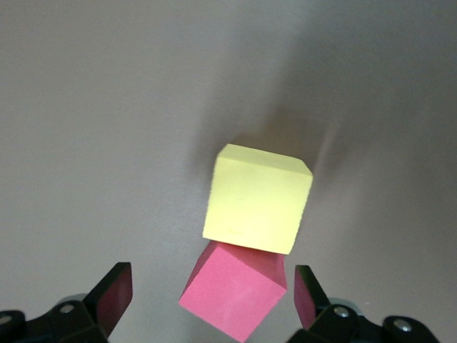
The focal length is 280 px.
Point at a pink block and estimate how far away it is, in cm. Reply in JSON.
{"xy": [237, 282], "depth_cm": 19.9}
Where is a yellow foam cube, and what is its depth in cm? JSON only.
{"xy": [260, 187], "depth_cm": 18.1}
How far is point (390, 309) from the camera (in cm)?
25.4
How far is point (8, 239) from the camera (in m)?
0.29
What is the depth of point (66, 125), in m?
0.25
